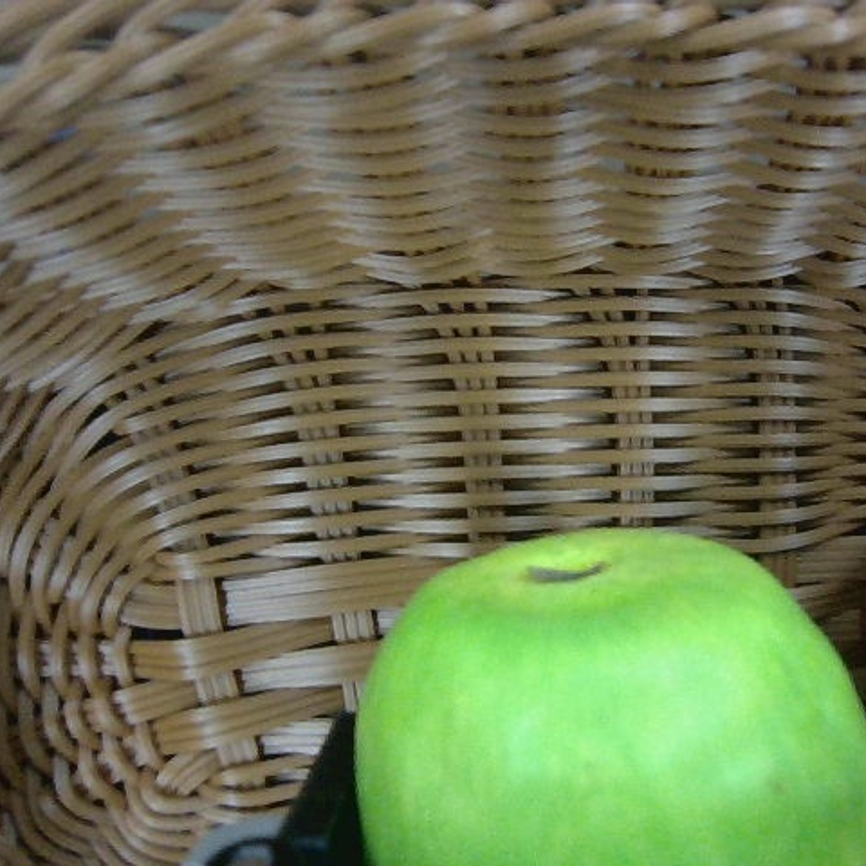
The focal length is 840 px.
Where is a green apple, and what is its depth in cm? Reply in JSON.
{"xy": [589, 695], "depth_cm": 11.8}
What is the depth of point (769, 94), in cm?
14.3
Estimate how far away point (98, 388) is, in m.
0.170
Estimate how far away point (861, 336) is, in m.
0.197
